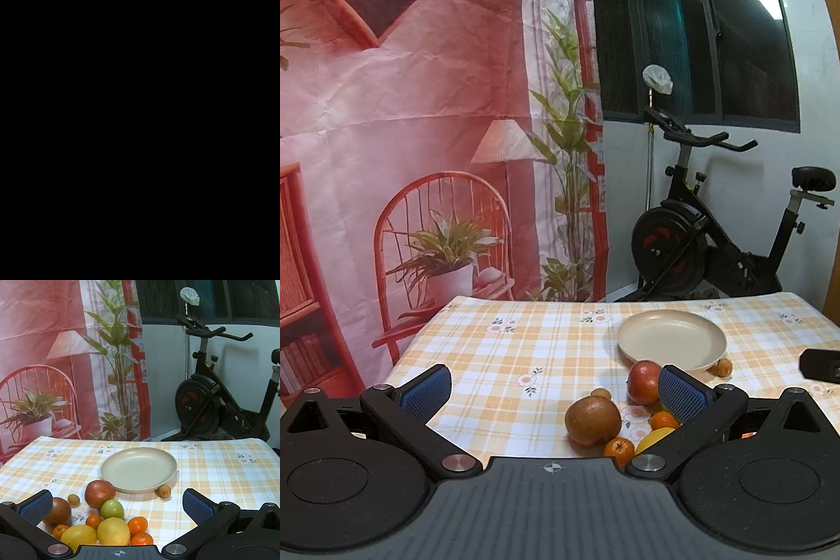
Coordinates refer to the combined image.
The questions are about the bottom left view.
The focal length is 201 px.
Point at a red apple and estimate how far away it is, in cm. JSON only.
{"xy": [99, 493], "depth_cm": 40.1}
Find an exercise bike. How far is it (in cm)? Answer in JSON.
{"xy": [221, 401], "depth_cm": 130.0}
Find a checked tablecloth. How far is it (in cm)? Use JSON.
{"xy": [221, 471], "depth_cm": 47.7}
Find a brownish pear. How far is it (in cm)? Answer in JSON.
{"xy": [58, 511], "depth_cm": 36.3}
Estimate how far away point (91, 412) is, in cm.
103.2
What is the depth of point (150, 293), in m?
1.458
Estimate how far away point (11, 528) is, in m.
0.068
